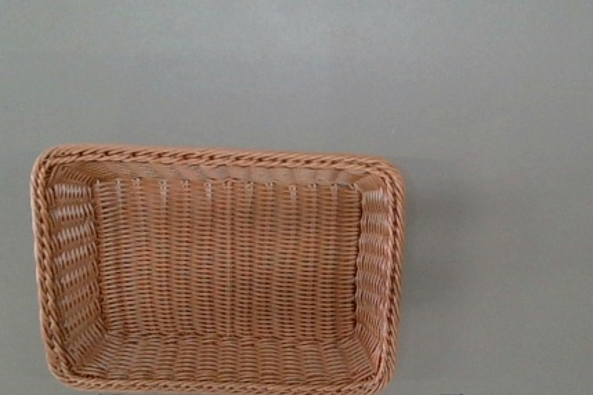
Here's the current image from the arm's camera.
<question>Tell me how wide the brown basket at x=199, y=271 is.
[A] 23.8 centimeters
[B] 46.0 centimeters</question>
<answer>[A]</answer>
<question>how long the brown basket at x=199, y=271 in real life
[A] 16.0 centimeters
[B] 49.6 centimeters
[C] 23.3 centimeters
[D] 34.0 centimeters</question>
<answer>[D]</answer>
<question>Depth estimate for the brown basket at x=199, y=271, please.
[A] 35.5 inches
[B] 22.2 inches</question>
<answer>[B]</answer>
